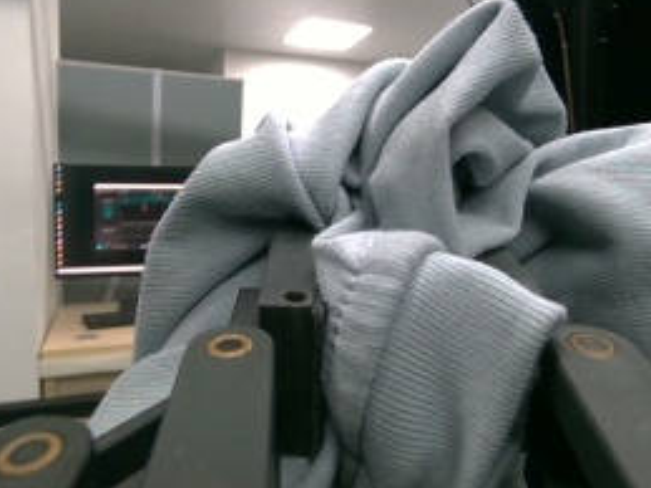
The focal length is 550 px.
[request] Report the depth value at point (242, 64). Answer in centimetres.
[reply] 427.4cm.
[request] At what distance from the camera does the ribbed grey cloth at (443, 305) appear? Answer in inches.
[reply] 3.1in.
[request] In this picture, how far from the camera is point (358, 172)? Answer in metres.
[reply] 0.110m.
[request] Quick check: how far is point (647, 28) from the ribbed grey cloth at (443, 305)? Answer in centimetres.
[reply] 161.5cm.
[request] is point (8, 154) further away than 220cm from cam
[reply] No.
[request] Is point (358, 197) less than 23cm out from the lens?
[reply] Yes.
